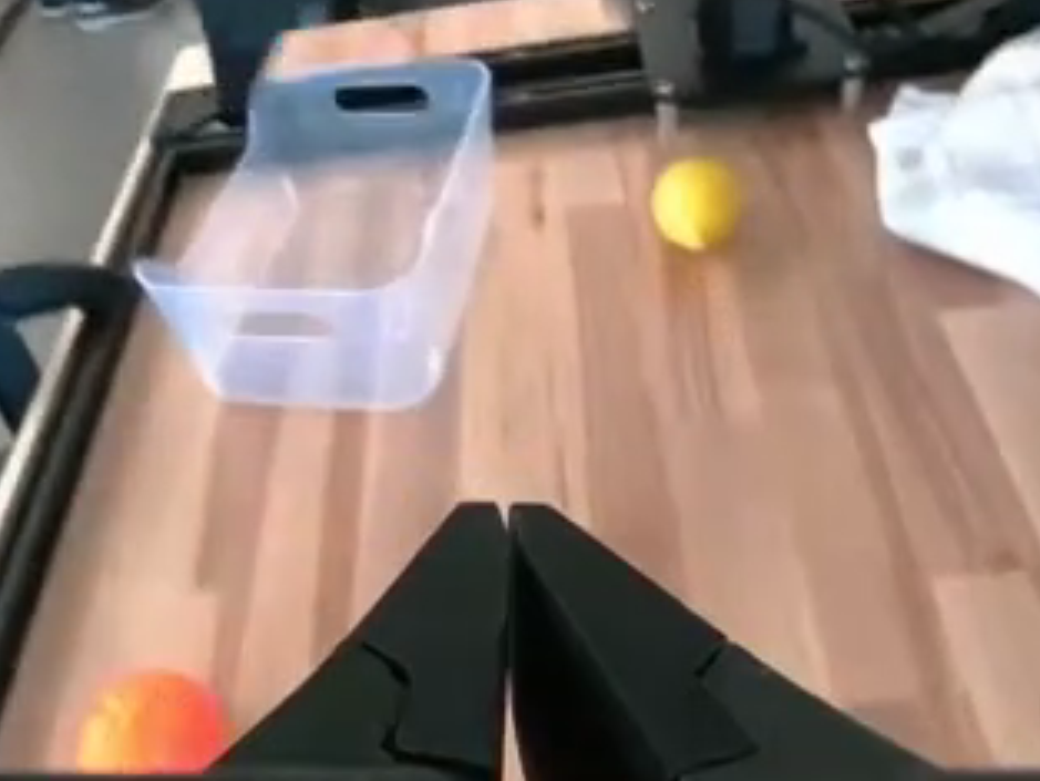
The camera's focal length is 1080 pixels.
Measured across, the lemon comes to 43 millimetres.
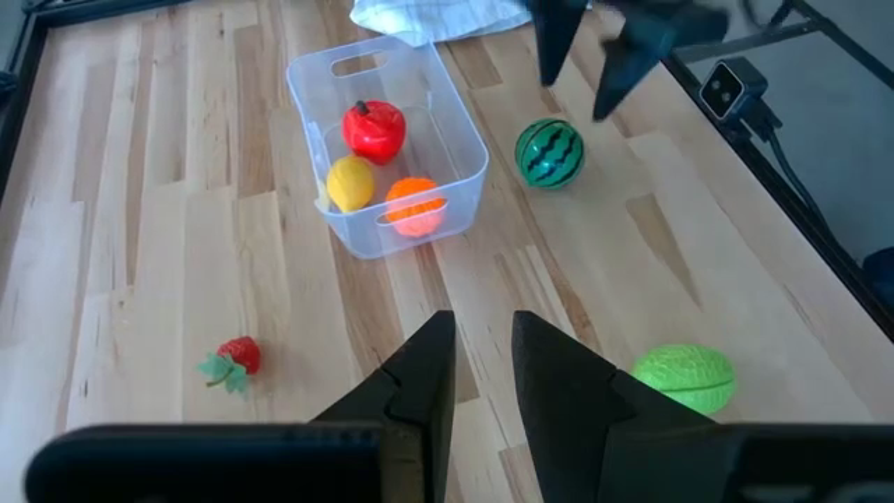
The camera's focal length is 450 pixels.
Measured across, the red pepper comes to 57 millimetres.
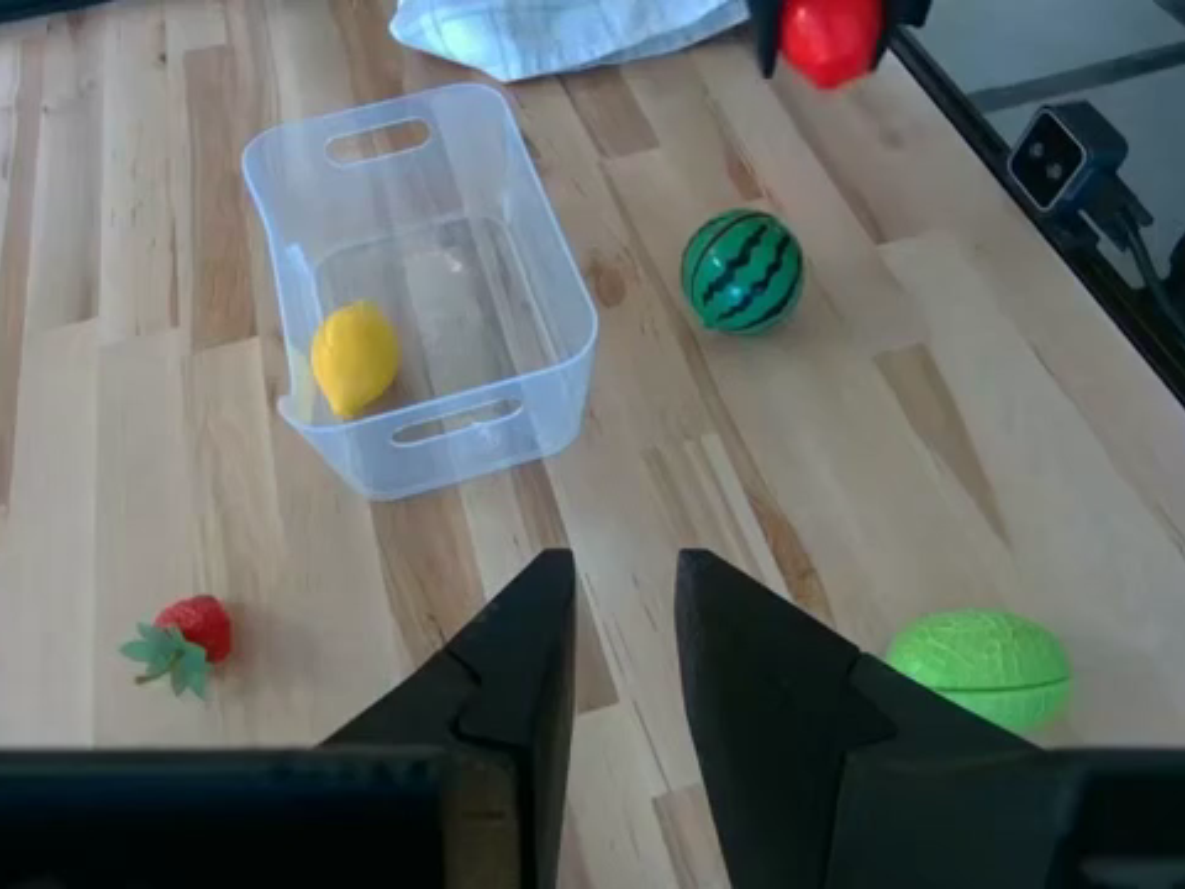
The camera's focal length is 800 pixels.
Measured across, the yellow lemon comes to 43 millimetres.
